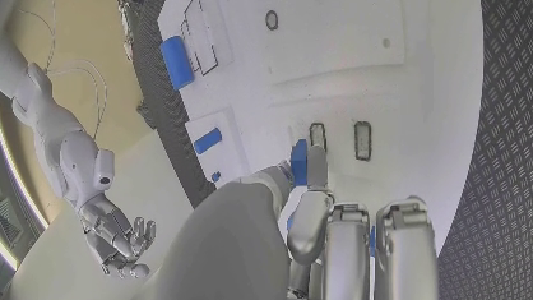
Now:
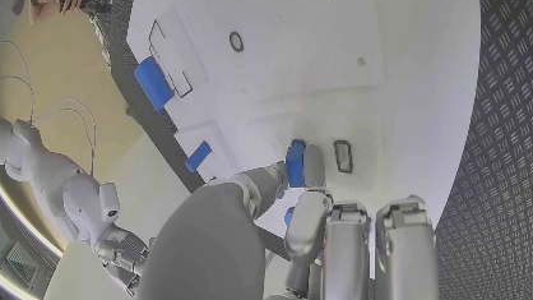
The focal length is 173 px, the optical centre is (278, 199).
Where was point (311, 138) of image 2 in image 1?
[331, 121]
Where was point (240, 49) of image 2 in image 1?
[274, 27]
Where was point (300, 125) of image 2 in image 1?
[321, 108]
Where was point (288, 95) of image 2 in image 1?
[314, 74]
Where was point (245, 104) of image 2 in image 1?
[268, 85]
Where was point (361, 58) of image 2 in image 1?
[386, 38]
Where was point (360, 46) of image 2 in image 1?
[385, 29]
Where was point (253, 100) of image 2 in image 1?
[277, 80]
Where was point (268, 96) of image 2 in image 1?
[294, 75]
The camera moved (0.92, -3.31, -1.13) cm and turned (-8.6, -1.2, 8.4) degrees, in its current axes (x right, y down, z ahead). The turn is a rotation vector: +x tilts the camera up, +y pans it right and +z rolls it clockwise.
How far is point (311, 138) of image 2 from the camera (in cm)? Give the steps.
In image 1: (331, 121)
Lens distortion: too large to triangulate
Depth by eye ≈ 12.1 cm
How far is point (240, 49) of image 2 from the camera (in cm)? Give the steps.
In image 1: (274, 27)
Lens distortion: too large to triangulate
Depth by eye ≈ 10.0 cm
